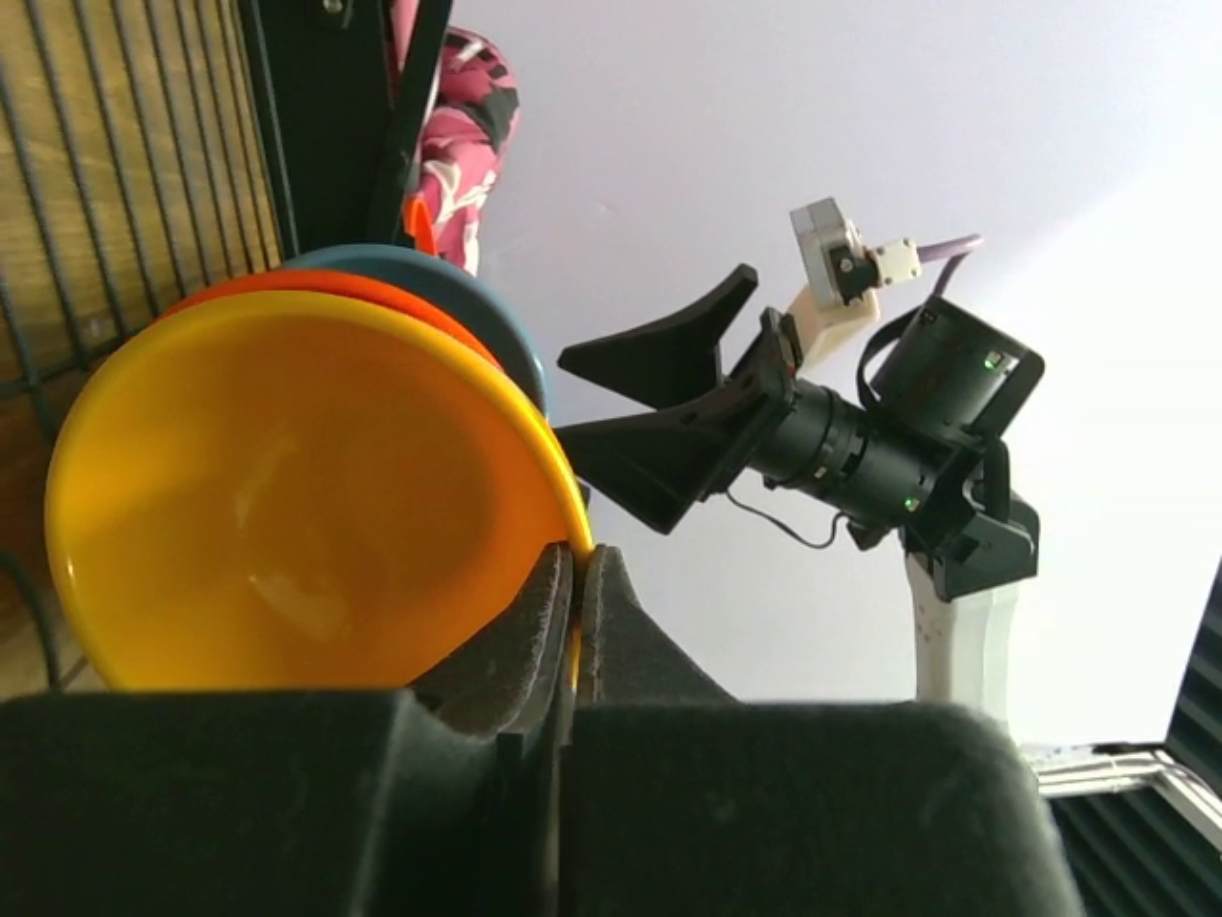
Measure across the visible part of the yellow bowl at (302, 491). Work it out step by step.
Real size ≈ 9.1 cm
Edge pixels: (48, 493), (575, 486)
Size in pixels = √((575 − 48)² + (493 − 486)²) = 527 px
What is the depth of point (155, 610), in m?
0.148
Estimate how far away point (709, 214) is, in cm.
73.3
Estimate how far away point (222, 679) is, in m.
0.155
